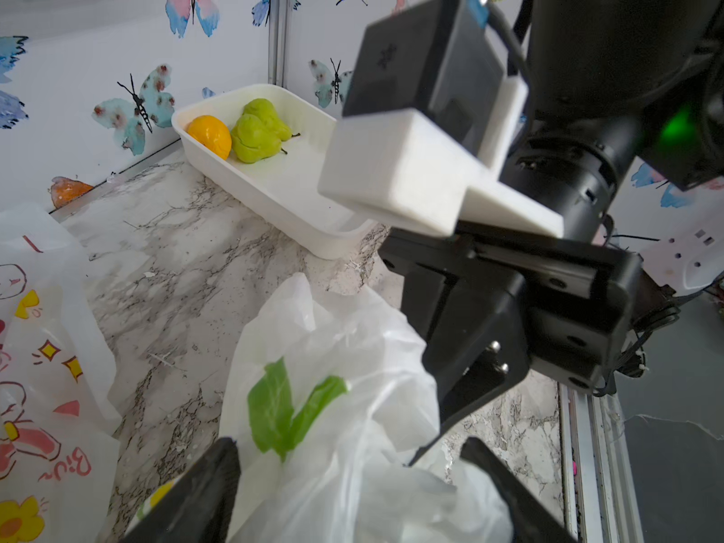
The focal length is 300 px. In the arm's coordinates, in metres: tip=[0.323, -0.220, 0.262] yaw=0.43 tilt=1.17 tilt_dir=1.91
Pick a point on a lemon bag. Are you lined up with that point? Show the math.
Lemon bag: at (328, 376)
Where the gripper would land, going straight down: (343, 449)
Error right in the picture ~ -0.009 m
Error up in the picture ~ 0.012 m
Picture right, in the arm's axes = (cos(yaw), sin(yaw)) = (cos(0.43), sin(0.43)) = (0.909, 0.417)
Picture up, in the arm's axes = (-sin(yaw), cos(yaw)) = (-0.417, 0.909)
Move = error right * picture right + error up * picture up = -0.009 * (0.909, 0.417) + 0.012 * (-0.417, 0.909) = (-0.013, 0.007) m
Target = tip + move = (0.323, -0.220) + (-0.013, 0.007) = (0.310, -0.213) m
Length of the move = sqrt((-0.013)**2 + 0.007**2) = 0.015 m
Lined up (within 0.02 m)? 0.015 < 0.02, so yes
